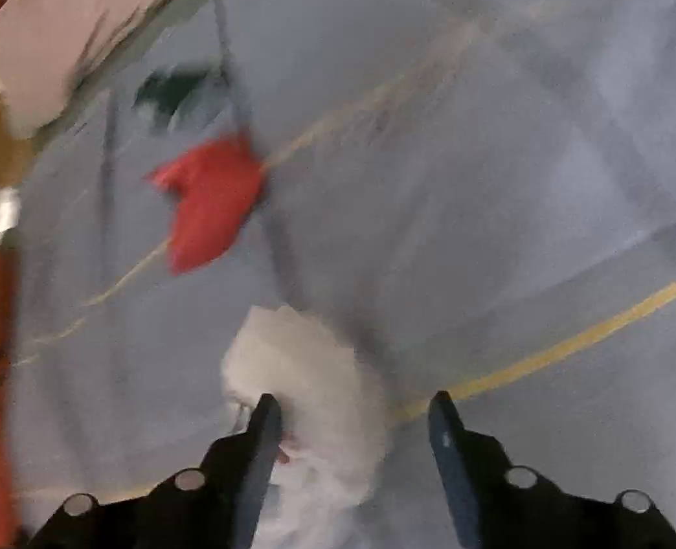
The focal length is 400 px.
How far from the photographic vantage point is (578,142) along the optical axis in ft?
0.461

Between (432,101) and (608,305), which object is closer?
(608,305)

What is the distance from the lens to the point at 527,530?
2.22 inches

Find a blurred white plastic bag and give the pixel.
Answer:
(312, 381)

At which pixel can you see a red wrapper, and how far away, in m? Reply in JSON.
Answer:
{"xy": [208, 200], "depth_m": 0.194}

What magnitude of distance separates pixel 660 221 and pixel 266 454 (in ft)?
0.530

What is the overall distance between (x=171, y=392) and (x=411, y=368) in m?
0.145

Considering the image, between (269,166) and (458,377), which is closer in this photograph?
(458,377)

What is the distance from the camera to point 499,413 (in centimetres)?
13.1

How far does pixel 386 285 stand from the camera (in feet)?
0.546

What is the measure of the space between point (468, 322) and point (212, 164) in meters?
0.152

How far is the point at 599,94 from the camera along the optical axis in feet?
0.457

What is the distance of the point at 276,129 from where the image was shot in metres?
0.229

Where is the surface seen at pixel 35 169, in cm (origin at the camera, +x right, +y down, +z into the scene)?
(-52.3, -19.0, 52.6)

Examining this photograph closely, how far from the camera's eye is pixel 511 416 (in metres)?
0.128

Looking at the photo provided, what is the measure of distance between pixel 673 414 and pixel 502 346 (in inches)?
2.90

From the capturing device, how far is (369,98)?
20.1 cm

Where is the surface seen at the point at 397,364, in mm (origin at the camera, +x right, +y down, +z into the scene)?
(24, 36, 154)

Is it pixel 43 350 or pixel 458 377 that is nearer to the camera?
pixel 458 377
